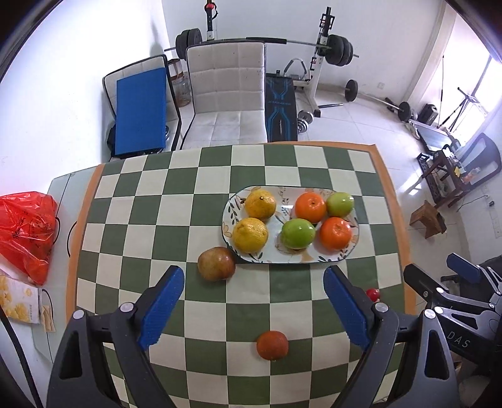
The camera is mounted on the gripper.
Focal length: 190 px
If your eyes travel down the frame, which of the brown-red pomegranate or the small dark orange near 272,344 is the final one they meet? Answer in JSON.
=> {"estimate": "the small dark orange"}
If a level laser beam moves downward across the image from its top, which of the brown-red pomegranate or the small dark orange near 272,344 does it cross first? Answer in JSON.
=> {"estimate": "the brown-red pomegranate"}
